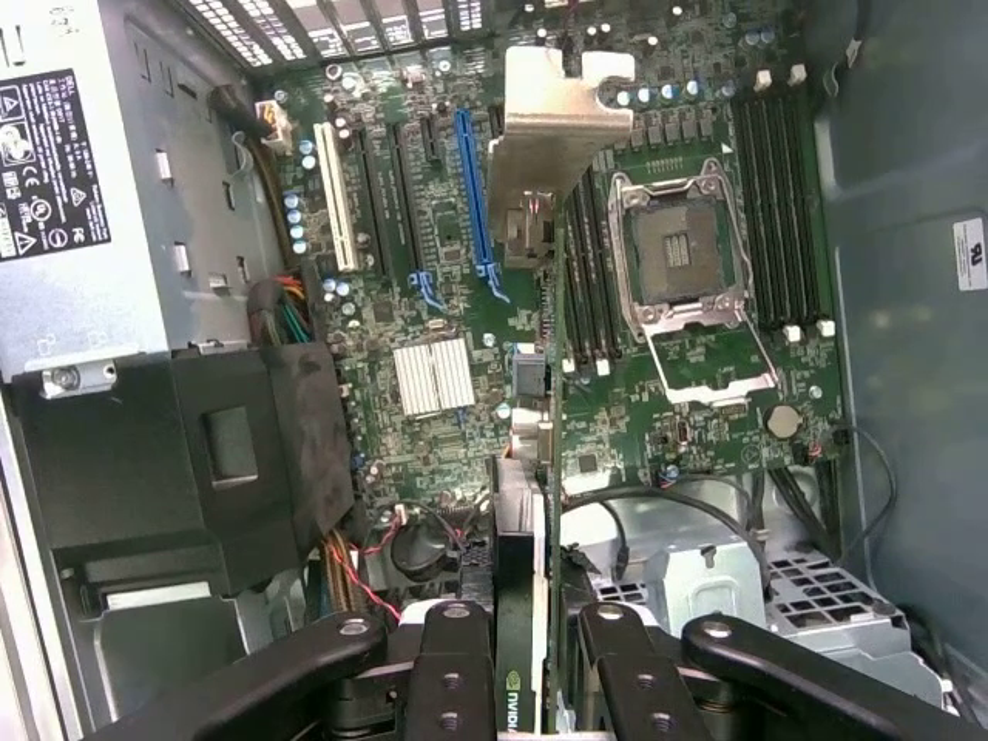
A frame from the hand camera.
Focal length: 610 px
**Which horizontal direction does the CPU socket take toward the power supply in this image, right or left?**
left

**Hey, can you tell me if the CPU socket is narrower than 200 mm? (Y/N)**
Y

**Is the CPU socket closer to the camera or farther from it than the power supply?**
farther

